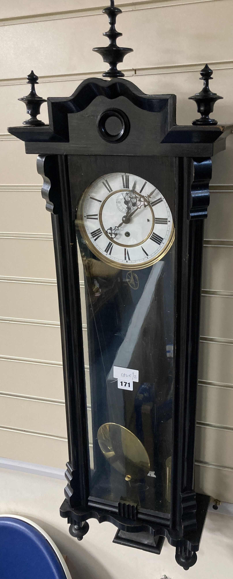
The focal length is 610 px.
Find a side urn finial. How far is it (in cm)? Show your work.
Location: (205, 99)
Endpoints: (204, 124), (206, 64)
Size in pixels = √((206 − 204)² + (124 − 64)²) = 60 px
Physical size ≈ 9.5 cm
Distance from the camera = focal length × physical size / size in pixels = 610 × 9.5 / 60 = 96.6 cm
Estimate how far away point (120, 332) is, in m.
1.15
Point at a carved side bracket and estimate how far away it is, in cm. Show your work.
Location: (200, 188)
Endpoints: (196, 218), (203, 158)
Size in pixels = √((203 − 196)² + (218 − 158)²) = 60 px
Physical size ≈ 9.7 cm
Distance from the camera = focal length × physical size / size in pixels = 610 × 9.7 / 60 = 98.6 cm
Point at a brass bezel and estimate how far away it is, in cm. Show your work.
Location: (106, 257)
Endpoints: (76, 219), (156, 261)
Size in pixels = √((156 − 76)² + (261 − 219)²) = 90 px
Physical size ≈ 16.4 cm
Distance from the camera = focal length × physical size / size in pixels = 610 × 16.4 / 90 = 111.2 cm
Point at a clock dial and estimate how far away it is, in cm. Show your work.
Location: (125, 221)
Endpoints: (89, 186), (161, 257)
Size in pixels = √((161 − 89)² + (257 − 186)²) = 101 px
Physical size ≈ 17.7 cm
Distance from the camera = focal length × physical size / size in pixels = 610 × 17.7 / 101 = 106.9 cm
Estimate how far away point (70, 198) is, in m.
1.08
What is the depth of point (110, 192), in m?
1.06
